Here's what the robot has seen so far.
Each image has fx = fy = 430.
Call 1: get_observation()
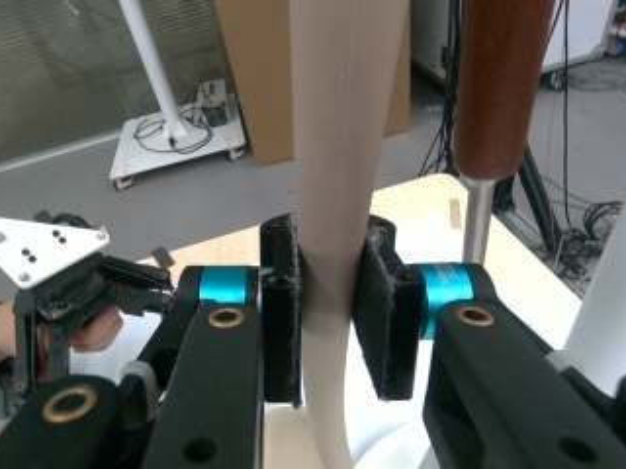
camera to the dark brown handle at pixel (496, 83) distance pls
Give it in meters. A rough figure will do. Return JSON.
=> {"value_m": 0.1}
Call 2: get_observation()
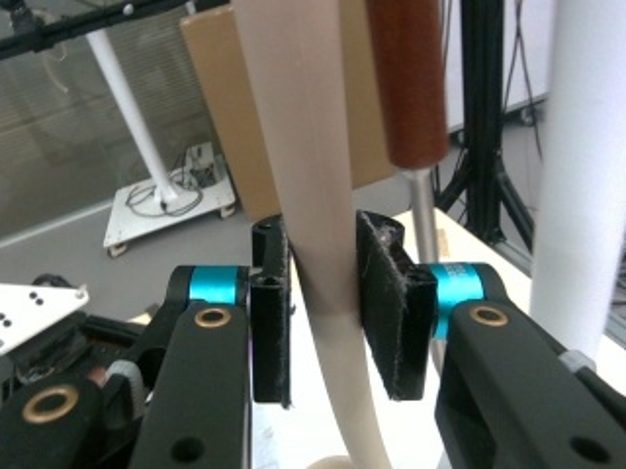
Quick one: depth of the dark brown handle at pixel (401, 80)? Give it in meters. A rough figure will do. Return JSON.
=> {"value_m": 0.1}
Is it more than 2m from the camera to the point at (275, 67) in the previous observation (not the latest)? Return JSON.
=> {"value": false}
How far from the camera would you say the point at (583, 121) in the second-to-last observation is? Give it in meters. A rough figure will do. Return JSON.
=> {"value_m": 1.9}
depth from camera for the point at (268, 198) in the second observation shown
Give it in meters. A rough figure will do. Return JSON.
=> {"value_m": 2.0}
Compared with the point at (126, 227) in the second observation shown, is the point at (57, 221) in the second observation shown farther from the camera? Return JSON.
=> {"value": true}
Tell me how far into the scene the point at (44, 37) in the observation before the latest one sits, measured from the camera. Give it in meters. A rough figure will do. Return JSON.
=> {"value_m": 2.1}
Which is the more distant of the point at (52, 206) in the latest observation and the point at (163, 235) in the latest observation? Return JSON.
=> {"value": "point at (52, 206) in the latest observation"}
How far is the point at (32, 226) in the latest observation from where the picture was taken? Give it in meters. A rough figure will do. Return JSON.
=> {"value_m": 2.4}
